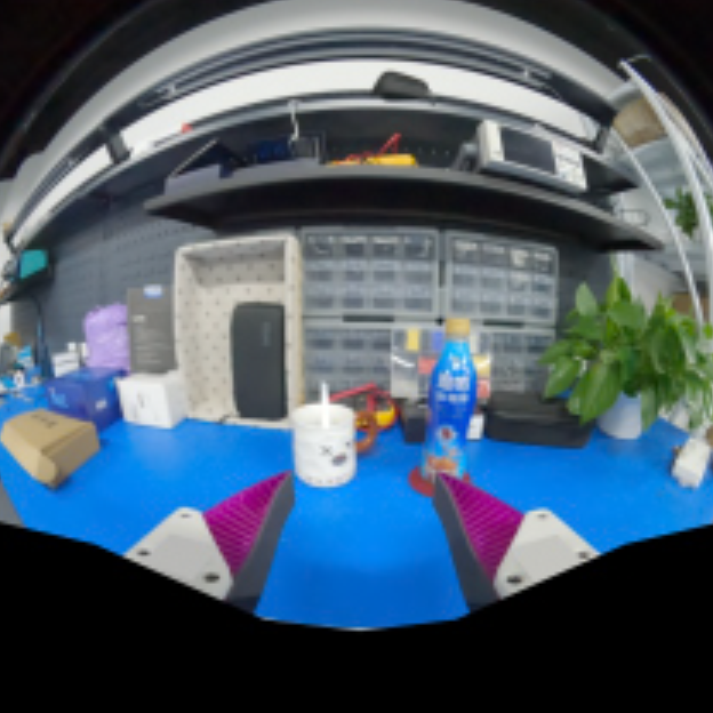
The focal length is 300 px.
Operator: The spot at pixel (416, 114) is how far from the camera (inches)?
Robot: Somewhere near 18.5 inches.
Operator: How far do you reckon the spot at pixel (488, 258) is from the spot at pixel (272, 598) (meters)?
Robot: I'd say 0.648 meters.
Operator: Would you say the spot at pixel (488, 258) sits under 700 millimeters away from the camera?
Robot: yes
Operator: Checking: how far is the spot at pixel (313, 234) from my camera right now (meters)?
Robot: Its depth is about 0.557 meters.
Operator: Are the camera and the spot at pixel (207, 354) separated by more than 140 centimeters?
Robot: no
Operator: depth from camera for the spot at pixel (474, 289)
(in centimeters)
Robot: Its depth is about 56.6 centimeters.
